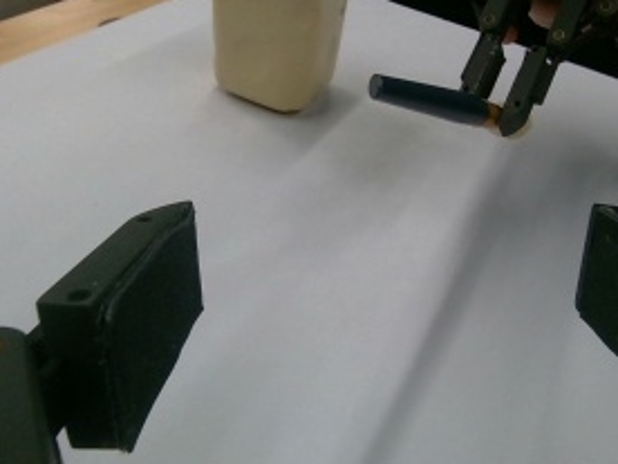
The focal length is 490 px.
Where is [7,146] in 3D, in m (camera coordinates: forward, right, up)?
(0.326, -0.195, 0.055)

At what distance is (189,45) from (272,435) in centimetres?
35.6

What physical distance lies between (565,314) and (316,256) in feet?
0.503

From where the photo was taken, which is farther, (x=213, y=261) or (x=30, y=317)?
(x=213, y=261)

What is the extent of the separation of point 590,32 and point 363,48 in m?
0.295

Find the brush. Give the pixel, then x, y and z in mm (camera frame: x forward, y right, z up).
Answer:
(426, 97), at (190, 47, 53)

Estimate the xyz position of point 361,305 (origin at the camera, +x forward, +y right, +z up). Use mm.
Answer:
(271, 30, -41)

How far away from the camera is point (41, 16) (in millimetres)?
483

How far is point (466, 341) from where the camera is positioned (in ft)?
0.860

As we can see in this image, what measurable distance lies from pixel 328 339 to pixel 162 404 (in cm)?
8.4

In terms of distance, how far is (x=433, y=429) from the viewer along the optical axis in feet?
0.743

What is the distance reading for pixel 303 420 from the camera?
0.223 m

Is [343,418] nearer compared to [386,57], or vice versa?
[343,418]

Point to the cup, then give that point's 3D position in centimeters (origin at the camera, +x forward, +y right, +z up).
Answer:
[281, 28], at (33.6, -1.9, 14.1)

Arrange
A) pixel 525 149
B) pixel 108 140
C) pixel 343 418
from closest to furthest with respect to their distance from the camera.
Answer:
pixel 343 418, pixel 108 140, pixel 525 149

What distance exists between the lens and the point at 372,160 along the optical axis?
36.2 cm

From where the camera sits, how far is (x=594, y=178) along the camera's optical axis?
1.253ft

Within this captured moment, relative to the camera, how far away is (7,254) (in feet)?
0.881

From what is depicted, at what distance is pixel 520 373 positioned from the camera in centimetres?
25.2
